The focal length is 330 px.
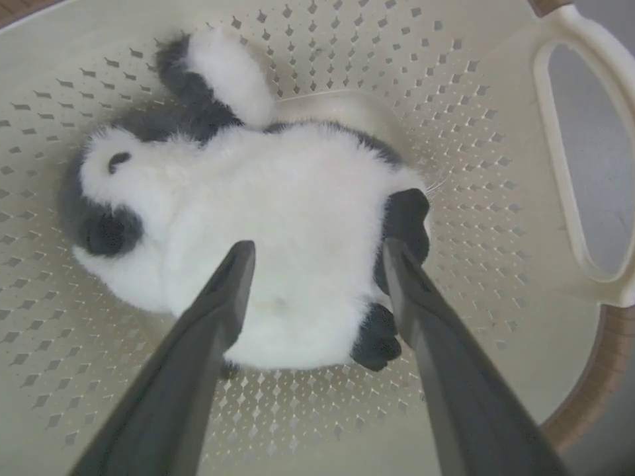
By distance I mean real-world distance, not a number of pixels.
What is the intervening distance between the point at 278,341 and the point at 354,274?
0.049m

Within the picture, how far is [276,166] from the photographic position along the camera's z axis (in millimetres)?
160

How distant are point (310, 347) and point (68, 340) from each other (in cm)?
15.6

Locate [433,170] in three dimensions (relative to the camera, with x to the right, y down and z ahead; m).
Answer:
(0.085, -0.049, 0.235)

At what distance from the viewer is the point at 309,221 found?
157mm

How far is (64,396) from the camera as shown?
0.186 m

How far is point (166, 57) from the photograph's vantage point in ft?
0.544

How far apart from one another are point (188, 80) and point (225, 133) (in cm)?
3.3

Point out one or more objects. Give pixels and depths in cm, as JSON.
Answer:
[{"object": "basket", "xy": [501, 132], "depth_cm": 16.6}, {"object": "panda", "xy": [296, 199], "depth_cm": 15.8}]

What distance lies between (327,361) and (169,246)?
9.5cm

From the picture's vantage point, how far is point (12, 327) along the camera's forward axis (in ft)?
0.576

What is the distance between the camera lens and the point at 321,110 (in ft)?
0.832

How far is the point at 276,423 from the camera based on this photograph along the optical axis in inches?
7.58

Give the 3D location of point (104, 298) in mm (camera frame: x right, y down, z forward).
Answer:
(-150, 43, 229)

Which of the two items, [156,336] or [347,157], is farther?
[156,336]

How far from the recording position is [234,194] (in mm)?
158
